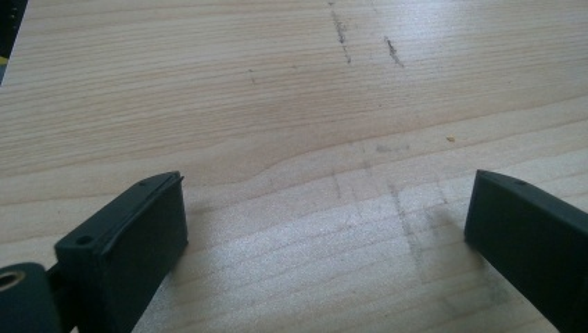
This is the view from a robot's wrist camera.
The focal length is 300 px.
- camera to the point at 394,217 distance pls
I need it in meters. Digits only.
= 0.101
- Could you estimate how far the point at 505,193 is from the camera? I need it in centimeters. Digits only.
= 7.2
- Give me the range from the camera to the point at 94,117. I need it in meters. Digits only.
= 0.120
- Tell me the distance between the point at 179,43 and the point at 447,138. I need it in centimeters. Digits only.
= 12.3
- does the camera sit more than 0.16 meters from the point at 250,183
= No.
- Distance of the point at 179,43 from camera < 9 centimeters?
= No.
